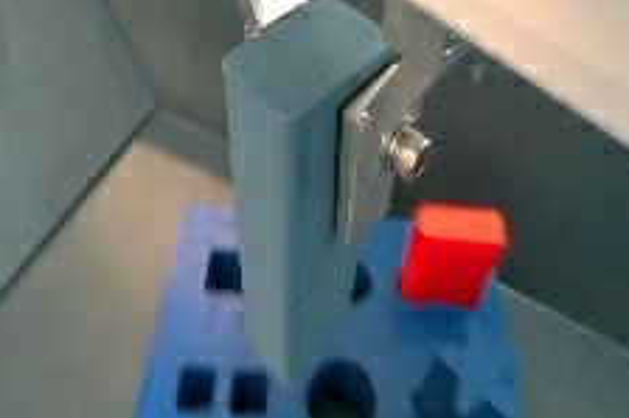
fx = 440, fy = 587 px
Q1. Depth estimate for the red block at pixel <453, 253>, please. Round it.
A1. Approximately 26 centimeters

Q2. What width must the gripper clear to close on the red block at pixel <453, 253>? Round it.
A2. Approximately 5 centimeters

